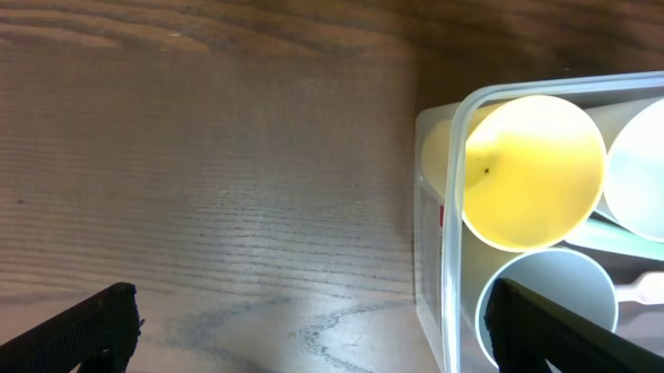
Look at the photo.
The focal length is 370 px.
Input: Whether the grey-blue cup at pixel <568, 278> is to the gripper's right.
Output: Yes
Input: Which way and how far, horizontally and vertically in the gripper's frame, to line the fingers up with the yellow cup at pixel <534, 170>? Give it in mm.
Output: 135 mm right and 22 mm down
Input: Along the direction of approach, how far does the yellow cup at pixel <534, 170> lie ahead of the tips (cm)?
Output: About 12.2 cm
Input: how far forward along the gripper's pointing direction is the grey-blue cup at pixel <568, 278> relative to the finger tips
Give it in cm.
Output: About 9.5 cm
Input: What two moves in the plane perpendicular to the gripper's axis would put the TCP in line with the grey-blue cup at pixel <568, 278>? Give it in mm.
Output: 156 mm right and 80 mm down
